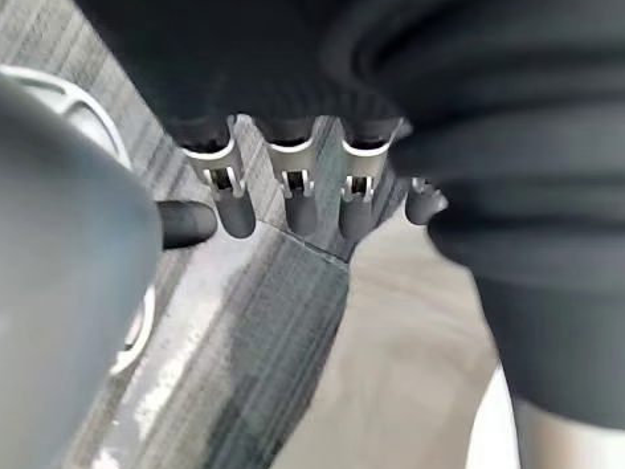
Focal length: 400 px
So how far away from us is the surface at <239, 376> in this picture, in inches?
Approximately 21.0 in.

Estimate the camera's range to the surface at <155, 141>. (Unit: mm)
Approximately 539 mm.

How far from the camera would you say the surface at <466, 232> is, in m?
Approximately 0.064 m.

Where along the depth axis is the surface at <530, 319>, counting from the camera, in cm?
Approximately 6.2 cm.

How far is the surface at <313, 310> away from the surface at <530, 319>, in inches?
Approximately 20.0 in.

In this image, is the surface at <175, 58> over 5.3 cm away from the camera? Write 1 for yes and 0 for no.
1

